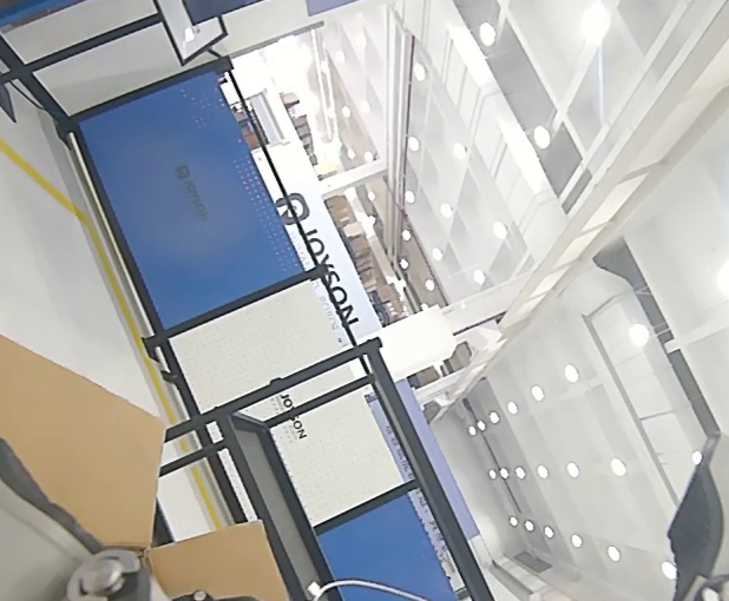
The surface at x=168, y=159 sits 12 feet from the camera.
Straight-line distance, the surface at x=537, y=47 to the surface at x=237, y=507: 15 feet.
Straight-line distance, the surface at x=520, y=20 to the surface at x=612, y=314: 9 feet.
The distance from the surface at x=61, y=446 to the surface at x=168, y=159 is 12 feet.
The camera sees the surface at x=520, y=20 at a depth of 17 feet.
Depth comparison of the surface at x=61, y=446 and the surface at x=612, y=314: the farther is the surface at x=612, y=314.
The surface at x=132, y=8 is at a depth of 11 feet.
